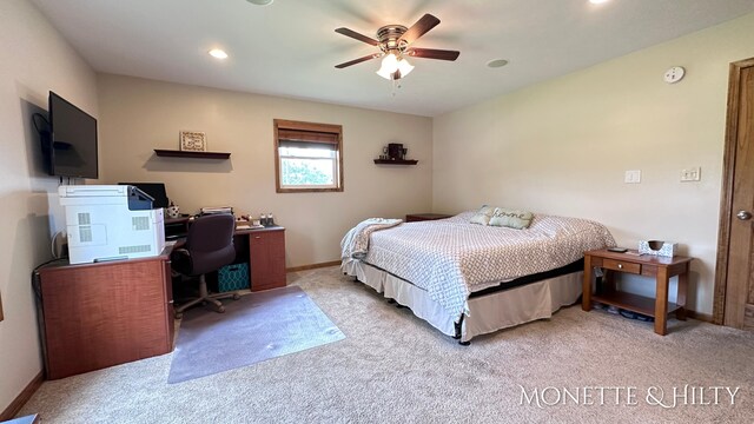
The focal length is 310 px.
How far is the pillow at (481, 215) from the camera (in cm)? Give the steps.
Edges: (487, 205), (478, 224)
Actual size ~ 26.6 cm
Apparent size = sqrt((487 - 478)**2 + (224 - 205)**2) = 21 px
Distance = focal length * actual size / apparent size = 310 * 26.6 / 21 = 392.7 cm
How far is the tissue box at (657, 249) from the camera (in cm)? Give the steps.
Edges: (638, 246), (677, 251)
Actual size ~ 34.5 cm
Apparent size = sqrt((677 - 638)**2 + (251 - 246)**2) = 39 px
Distance = focal length * actual size / apparent size = 310 * 34.5 / 39 = 274.2 cm
